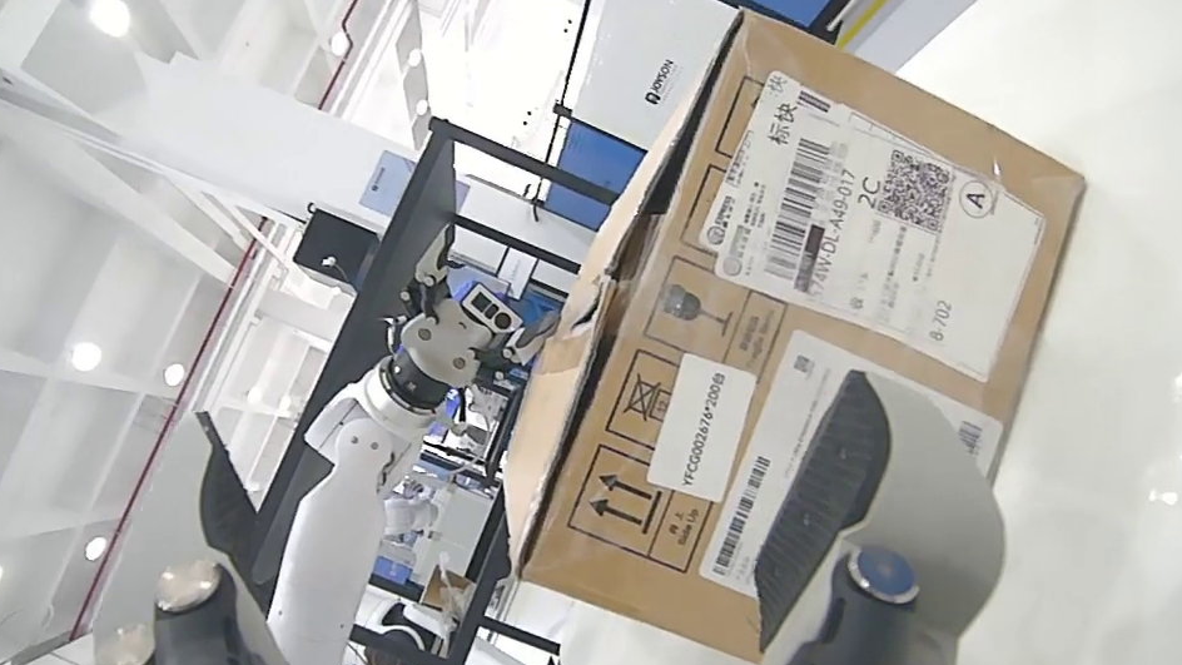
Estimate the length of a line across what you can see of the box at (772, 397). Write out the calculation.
True size ≈ 23.4 cm
Opposite edges: (659, 627), (923, 91)
Size in pixels = sqrt((923 - 659)^2 + (627 - 91)^2) = 597 px
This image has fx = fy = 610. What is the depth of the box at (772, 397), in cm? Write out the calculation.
Distance from the camera = focal length * true size / size in pixels = 610 * 23.4 / 597 = 23.9 cm
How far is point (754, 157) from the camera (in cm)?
22.9
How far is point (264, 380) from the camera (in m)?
5.788
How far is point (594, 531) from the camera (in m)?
0.219
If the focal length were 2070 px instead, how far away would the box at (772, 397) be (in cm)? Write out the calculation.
Distance from the camera = focal length * true size / size in pixels = 2070 * 23.4 / 597 = 81.1 cm
